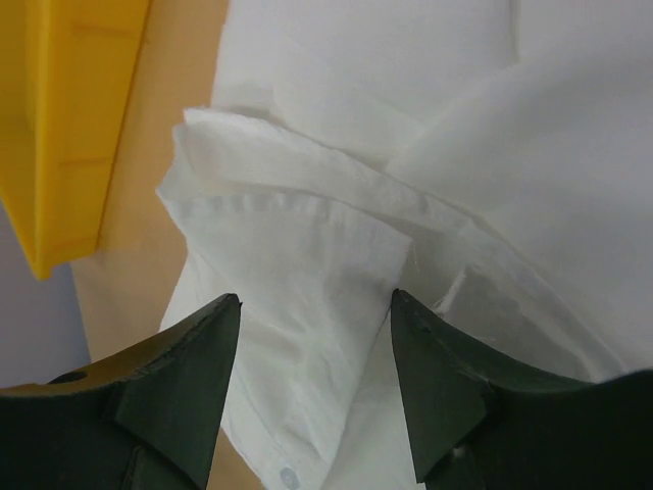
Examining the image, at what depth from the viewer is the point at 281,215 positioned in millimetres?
185

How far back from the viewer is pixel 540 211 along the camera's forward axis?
0.121 metres

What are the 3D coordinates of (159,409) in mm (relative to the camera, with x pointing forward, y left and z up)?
(79, 33, -32)

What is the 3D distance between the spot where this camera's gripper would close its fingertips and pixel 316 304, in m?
0.027

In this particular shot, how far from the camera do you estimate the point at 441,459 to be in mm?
84

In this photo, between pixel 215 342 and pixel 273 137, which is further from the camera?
pixel 273 137

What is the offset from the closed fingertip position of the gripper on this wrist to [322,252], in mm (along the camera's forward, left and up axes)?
(22, -3, 17)

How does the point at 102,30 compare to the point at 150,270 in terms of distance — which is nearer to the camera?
the point at 102,30

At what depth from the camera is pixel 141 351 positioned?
0.090 metres

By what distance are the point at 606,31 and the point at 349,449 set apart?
183 millimetres

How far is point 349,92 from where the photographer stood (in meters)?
0.157

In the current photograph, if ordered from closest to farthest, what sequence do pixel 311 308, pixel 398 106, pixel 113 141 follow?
pixel 398 106, pixel 311 308, pixel 113 141

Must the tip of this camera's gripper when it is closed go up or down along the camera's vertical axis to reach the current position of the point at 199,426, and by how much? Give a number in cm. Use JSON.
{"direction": "down", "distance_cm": 2.6}

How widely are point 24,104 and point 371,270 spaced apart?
0.548m

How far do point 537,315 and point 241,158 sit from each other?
0.474 feet

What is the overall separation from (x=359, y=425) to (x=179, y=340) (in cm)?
11.3

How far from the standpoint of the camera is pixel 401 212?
14.8 cm

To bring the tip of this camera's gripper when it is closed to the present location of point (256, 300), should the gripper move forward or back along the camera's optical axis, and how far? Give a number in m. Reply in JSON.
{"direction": "forward", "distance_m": 0.049}

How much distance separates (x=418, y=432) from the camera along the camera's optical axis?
105 mm

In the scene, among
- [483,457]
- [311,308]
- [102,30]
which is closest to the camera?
[483,457]

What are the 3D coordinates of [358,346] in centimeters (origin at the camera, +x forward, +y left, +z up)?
(16.6, -1.2, -4.1)

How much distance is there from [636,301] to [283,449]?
0.168 metres

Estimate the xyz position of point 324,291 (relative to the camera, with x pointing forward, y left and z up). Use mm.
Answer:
(171, 2, -18)

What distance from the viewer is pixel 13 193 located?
0.454m

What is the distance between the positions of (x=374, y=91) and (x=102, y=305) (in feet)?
1.581

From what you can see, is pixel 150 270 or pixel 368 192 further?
pixel 150 270

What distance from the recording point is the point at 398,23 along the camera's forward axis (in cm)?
13.7
